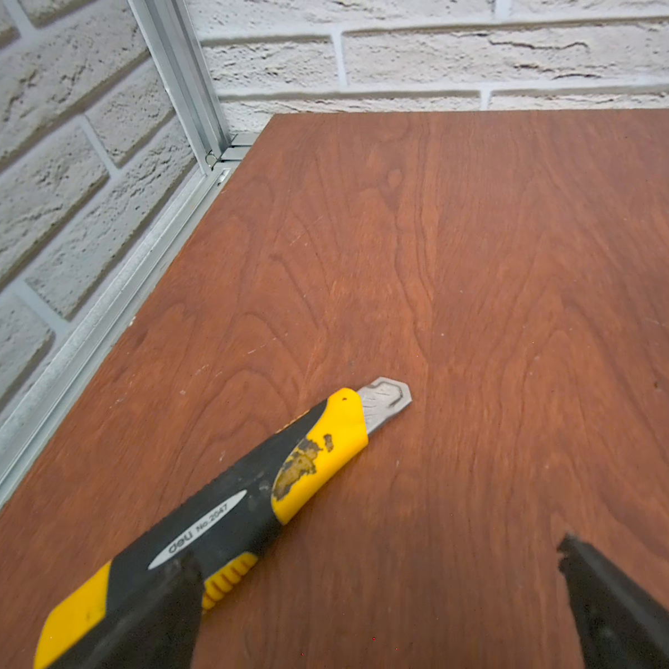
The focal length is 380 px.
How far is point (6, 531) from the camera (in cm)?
16.5
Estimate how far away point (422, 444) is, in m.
0.173
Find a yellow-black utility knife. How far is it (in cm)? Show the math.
Pixel: (226, 523)
Edges: (195, 494), (252, 566)
Apparent size = √((252 - 195)² + (566 - 494)²) = 92 px
Physical size ≈ 3.5 cm
Distance = focal length × physical size / apparent size = 380 × 3.5 / 92 = 14.5 cm
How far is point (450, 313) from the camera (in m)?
0.219
